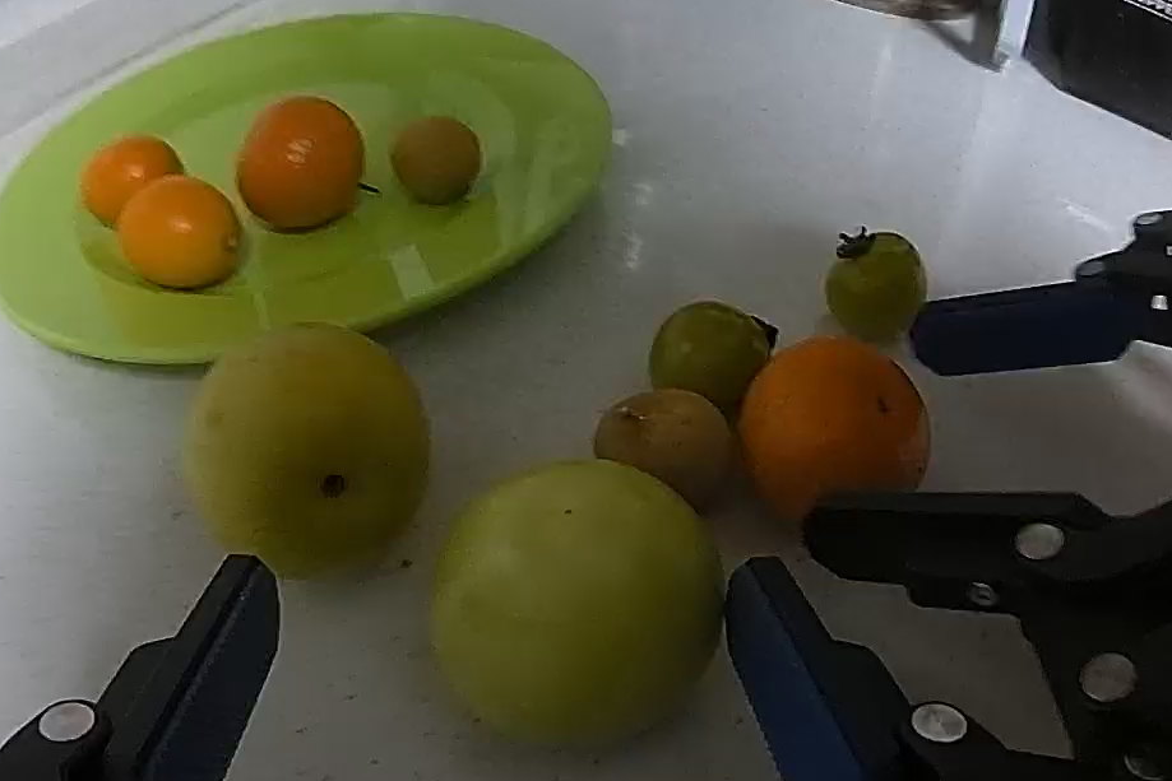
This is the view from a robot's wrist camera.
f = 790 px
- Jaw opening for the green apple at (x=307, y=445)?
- 46 millimetres
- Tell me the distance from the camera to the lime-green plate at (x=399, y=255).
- 217 millimetres
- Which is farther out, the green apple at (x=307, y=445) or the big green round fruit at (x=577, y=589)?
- the green apple
